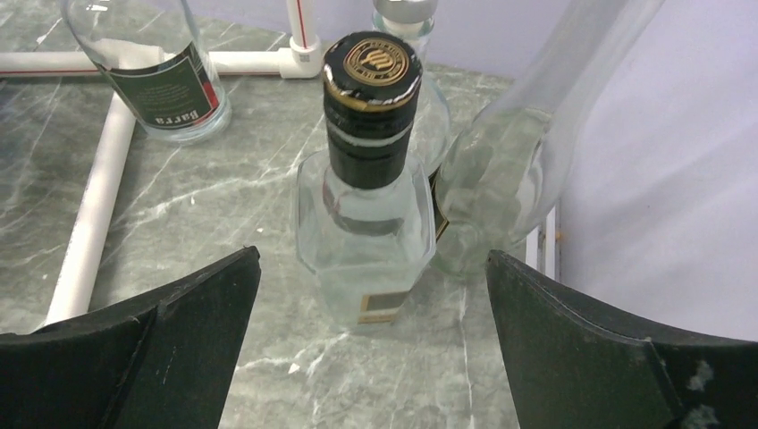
Q: what's the side-to-side gap from the fingers to the bottle located at (146, 51)
A. right 19 cm
B. left 19 cm
A: B. left 19 cm
